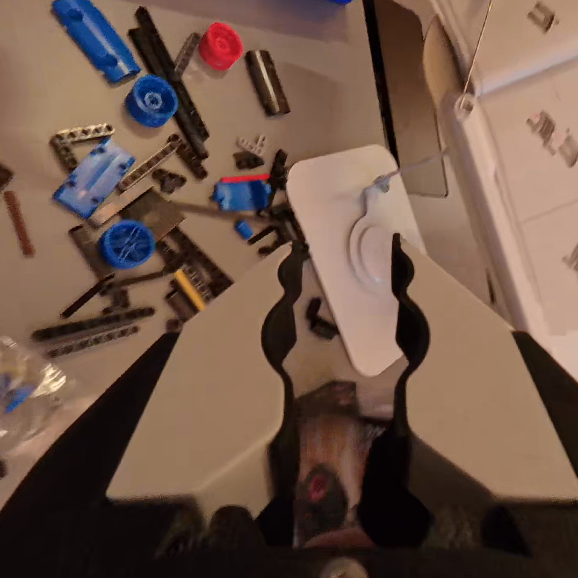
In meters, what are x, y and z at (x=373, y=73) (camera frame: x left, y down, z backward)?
(-0.105, -0.253, -0.496)

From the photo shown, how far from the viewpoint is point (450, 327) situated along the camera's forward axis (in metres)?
0.090

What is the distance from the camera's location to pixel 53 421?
0.937ft

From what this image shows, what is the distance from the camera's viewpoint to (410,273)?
113 mm

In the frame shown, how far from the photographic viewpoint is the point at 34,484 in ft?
0.228

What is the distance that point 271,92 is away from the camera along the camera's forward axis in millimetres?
395

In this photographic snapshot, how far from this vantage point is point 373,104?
0.489m

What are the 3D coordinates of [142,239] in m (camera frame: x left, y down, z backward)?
(0.094, -0.034, -0.312)

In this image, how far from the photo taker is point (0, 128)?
29.1cm

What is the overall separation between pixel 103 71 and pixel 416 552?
359 mm

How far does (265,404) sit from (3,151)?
28.9 centimetres

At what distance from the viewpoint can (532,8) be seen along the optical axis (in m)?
0.258

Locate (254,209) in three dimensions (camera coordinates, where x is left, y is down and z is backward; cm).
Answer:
(2.4, -6.9, -38.0)

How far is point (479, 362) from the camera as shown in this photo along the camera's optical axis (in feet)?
0.265
